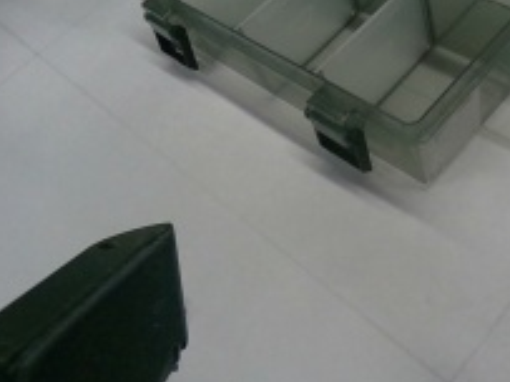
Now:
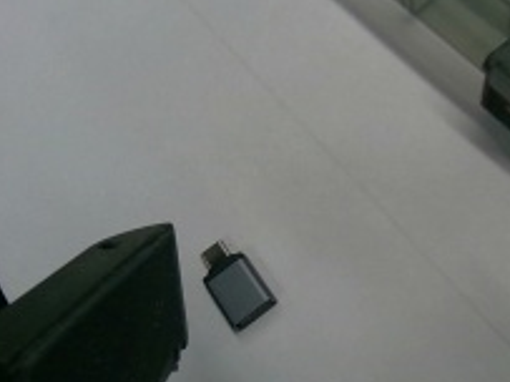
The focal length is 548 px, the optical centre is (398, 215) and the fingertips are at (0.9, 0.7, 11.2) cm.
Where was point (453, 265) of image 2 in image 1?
[310, 260]
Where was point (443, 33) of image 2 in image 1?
[295, 103]
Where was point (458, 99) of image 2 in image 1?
[309, 145]
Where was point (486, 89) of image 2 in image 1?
[316, 133]
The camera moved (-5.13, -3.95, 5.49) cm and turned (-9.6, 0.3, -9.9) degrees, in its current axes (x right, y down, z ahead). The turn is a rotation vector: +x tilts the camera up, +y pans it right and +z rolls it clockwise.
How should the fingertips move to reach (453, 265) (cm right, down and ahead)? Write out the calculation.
Same point in image 1: (310, 260)
Lens distortion: small
Without the rotation = (310, 260) rotated by (9.6, -0.3, 9.9) degrees = (308, 152)
Disparity in x = 308 - 453 = -145 px
Pixels from centre = 308 - 398 = -90 px
Depth = (focal length * move right - pixels from centre * move ahead) / disparity = (548 * (-5.13) - (-90) * 5.49) / (-145) = (-2811.24 - (-494.1)) / (-145) = -2317.14 / (-145) = 16.0 cm
Right of the camera = (x - centre x) * depth / focal length = (453 - 398) * 16.0 / 548 = 1.6 cm
Down from the camera = (y - centre y) * depth / focal length = (265 - 215) * 16.0 / 548 = 1.5 cm
Offset = (right, down, depth) - fingertips = (1.6, 1.5, 16.0) - (0.9, 0.7, 11.2) = (0.7, 0.8, 4.8) cm
Between the fingers? no
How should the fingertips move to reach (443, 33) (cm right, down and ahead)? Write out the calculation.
Same point in image 1: (295, 103)
Lens distortion: small
Without the rotation = (295, 103) rotated by (9.6, -0.3, 9.9) degrees = (317, -14)
Disparity in x = 317 - 443 = -126 px
Pixels from centre = 317 - 398 = -81 px
Depth = (focal length * move right - pixels from centre * move ahead) / disparity = (548 * (-5.13) - (-81) * 5.49) / (-126) = (-2811.24 - (-444.69)) / (-126) = -2366.55 / (-126) = 18.8 cm
Right of the camera = (x - centre x) * depth / focal length = (443 - 398) * 18.8 / 548 = 1.5 cm
Down from the camera = (y - centre y) * depth / focal length = (33 - 215) * 18.8 / 548 = -6.2 cm
Offset = (right, down, depth) - fingertips = (1.5, -6.2, 18.8) - (0.9, 0.7, 11.2) = (0.6, -6.9, 7.6) cm
Between the fingers? no
